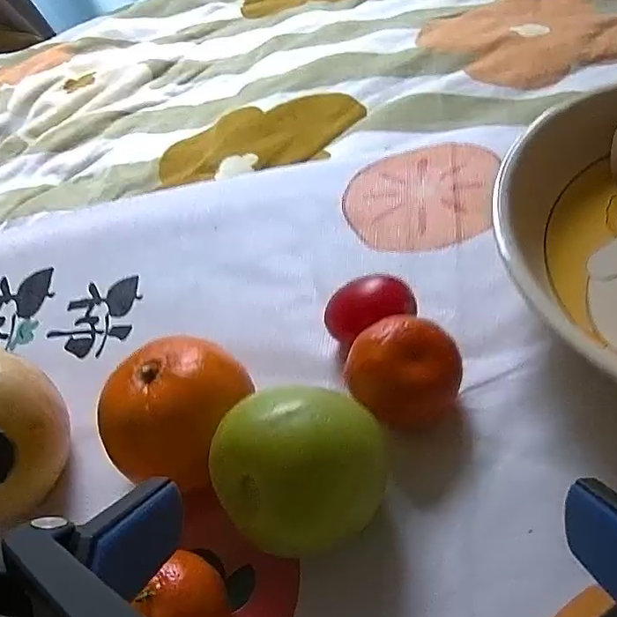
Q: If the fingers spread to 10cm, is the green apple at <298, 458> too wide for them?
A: No.
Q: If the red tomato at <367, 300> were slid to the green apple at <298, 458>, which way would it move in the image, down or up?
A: Down.
